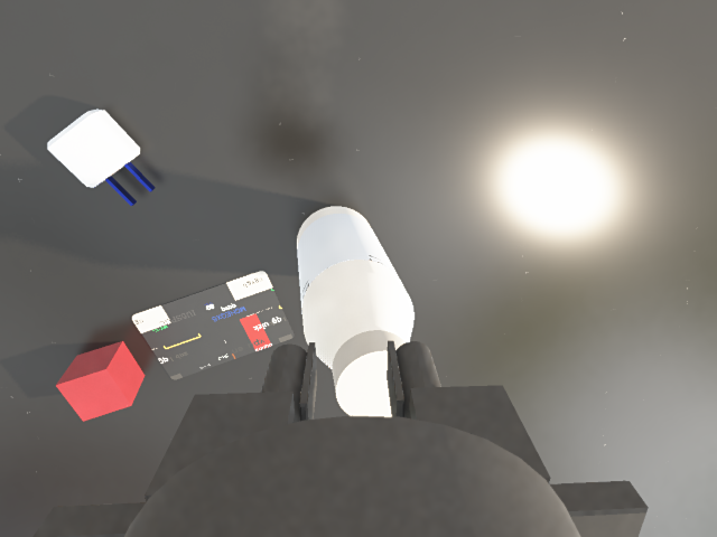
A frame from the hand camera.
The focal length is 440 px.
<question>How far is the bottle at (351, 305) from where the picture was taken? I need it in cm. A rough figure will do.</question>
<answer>17 centimeters</answer>
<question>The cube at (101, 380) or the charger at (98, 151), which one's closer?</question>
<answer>the charger</answer>
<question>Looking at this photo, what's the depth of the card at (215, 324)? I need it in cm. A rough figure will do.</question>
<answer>29 centimeters</answer>
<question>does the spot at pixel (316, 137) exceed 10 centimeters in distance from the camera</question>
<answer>yes</answer>
